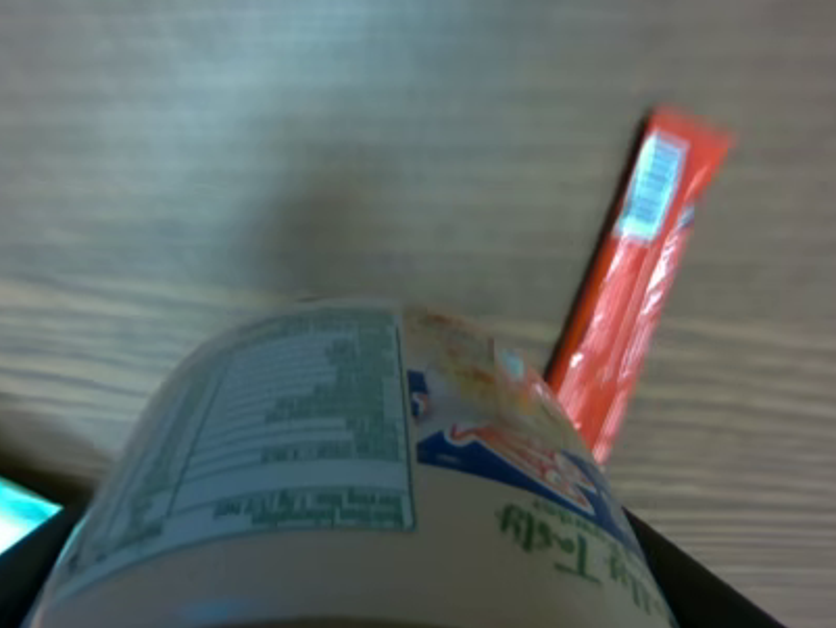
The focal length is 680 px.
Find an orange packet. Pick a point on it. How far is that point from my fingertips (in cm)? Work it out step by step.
Where the fingertips would meet: pixel (353, 535), depth ≈ 9.5 cm
Orange packet: pixel (595, 366), depth ≈ 23.8 cm
Forward = object depth − fingertip depth = 23.8 − 9.5 = 14.3 cm
Right of the fingertips ≈ 8.5 cm
Down from the fingertips ≈ -0.7 cm
Total distance = √(forward² + right² + down²) = √(14.3² + 8.5² + (-0.7)²) = 16.7 cm
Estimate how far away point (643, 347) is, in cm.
23.7
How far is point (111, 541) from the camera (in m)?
0.066
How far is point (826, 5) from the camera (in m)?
0.227
